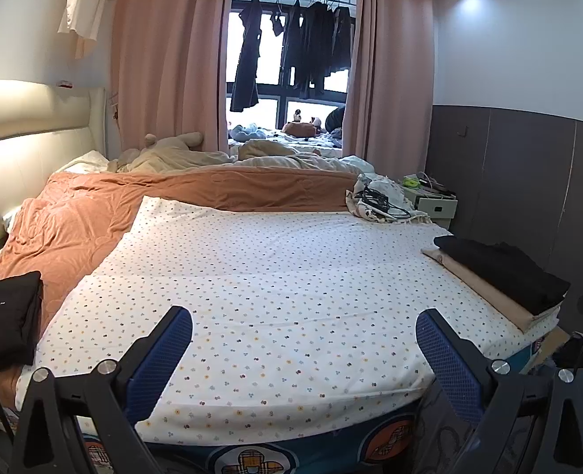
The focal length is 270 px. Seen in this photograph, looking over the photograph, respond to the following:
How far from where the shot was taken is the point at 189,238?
2.536ft

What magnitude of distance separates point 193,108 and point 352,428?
5.978ft

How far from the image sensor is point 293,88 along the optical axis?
2408 millimetres

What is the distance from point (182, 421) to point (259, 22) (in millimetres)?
2489

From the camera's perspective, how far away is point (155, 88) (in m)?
1.472

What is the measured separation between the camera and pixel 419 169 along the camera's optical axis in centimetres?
202.6

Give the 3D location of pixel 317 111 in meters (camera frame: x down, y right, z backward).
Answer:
(-1.299, 0.263, -2.612)

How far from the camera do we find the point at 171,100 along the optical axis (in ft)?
4.951

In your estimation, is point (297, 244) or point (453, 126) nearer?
point (297, 244)

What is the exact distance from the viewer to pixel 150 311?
0.453m

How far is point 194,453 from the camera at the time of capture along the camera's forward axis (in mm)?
280

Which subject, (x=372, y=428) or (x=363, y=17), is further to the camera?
(x=363, y=17)

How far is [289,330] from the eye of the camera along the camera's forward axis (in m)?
0.446

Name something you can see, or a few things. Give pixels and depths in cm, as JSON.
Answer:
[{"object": "white dotted sheet", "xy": [268, 268], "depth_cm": 64.4}, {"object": "orange blanket", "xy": [82, 215], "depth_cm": 78.7}, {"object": "black garment", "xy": [503, 268], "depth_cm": 52.0}]

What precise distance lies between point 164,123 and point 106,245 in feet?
3.771

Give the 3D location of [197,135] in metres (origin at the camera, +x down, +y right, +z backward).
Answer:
(-0.663, -0.620, -1.644)

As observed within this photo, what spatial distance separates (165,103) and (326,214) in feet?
4.319

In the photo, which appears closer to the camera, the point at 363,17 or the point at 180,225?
the point at 180,225
